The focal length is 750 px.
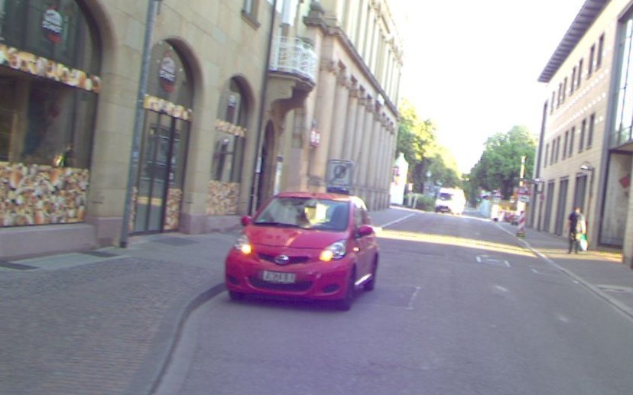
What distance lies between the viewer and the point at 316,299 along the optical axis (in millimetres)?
9273

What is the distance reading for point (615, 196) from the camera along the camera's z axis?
3054 centimetres

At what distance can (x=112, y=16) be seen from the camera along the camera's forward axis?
1201 cm

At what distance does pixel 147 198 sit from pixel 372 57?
29102 mm

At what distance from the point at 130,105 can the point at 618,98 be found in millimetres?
23673

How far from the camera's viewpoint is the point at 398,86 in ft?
196

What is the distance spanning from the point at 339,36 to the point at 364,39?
867cm

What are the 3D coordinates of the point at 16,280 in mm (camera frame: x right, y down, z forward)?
(-3280, 882, 8770)

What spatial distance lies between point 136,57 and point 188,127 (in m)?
3.42

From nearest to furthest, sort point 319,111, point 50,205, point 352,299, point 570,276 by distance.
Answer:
point 352,299 < point 50,205 < point 570,276 < point 319,111

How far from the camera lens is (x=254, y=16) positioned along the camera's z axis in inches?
762

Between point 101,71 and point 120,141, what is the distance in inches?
44.6

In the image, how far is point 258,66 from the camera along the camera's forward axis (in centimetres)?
1992

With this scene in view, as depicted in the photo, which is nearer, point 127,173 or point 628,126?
point 127,173

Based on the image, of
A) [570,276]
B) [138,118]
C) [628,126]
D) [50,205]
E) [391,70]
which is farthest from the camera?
[391,70]

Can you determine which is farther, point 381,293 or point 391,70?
point 391,70

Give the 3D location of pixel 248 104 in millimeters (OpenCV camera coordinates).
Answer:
(-1715, -2362, 20151)

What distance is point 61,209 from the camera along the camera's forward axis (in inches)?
455

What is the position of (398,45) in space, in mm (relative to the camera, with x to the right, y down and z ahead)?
(5796, -10191, 52275)

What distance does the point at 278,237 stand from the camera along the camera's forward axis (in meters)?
9.55

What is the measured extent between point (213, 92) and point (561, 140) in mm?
32553

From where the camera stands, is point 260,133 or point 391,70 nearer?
point 260,133

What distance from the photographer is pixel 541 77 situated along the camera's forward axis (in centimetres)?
5735
